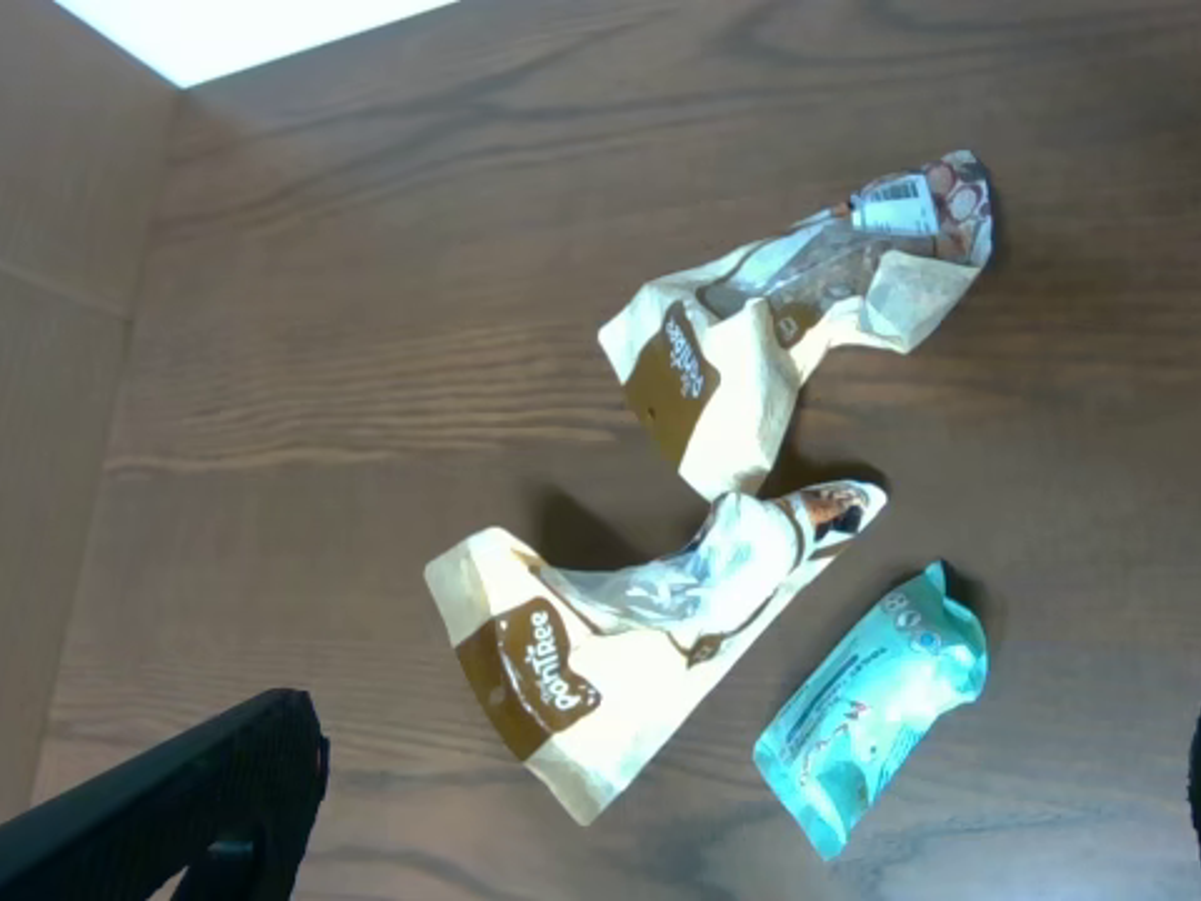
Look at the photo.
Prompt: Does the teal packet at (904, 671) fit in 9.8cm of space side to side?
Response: Yes

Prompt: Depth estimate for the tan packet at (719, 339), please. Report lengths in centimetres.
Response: 39cm

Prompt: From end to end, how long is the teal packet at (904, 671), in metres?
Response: 0.12m

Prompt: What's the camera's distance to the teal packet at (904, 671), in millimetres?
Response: 330mm

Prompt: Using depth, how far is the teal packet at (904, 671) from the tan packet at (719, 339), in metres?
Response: 0.17m

